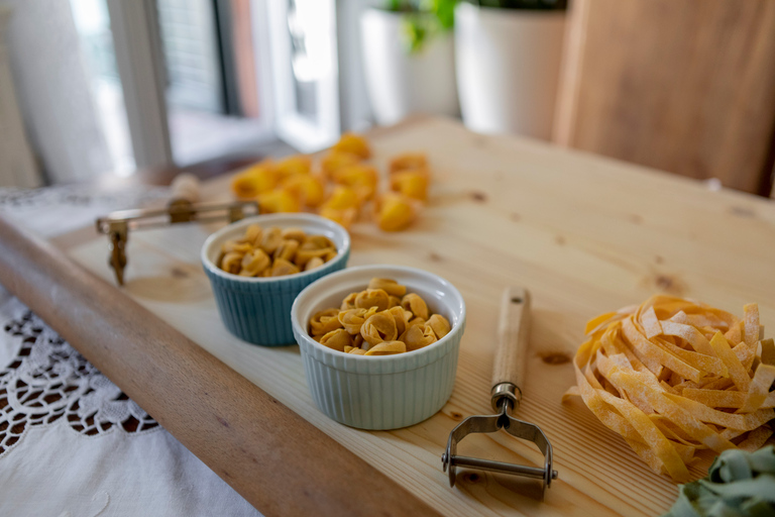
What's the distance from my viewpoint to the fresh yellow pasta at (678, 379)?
approximately 50.7 cm
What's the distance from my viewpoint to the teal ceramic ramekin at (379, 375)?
approximately 49.2 cm
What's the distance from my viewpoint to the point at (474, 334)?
approximately 60.4 cm
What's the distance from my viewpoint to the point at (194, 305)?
approximately 63.9 cm
